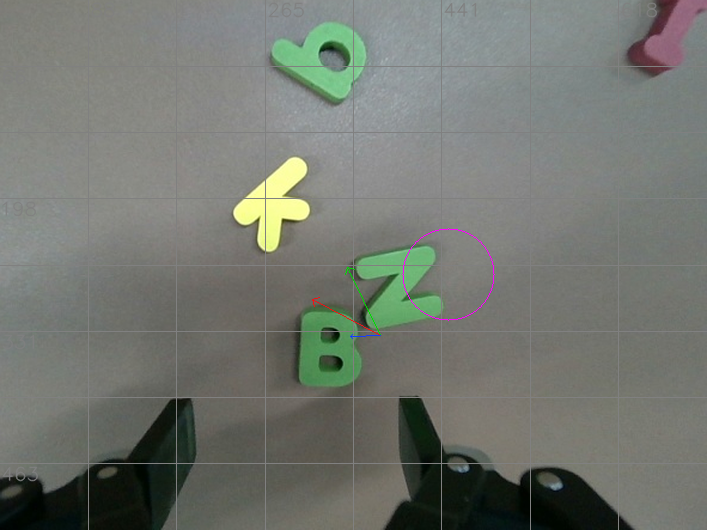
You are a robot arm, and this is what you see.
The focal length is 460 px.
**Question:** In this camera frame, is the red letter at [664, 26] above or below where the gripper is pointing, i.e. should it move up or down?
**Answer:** up

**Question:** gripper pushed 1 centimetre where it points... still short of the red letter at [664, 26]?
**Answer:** yes

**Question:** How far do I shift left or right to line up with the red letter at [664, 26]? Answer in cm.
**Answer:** 13.9 centimetres right

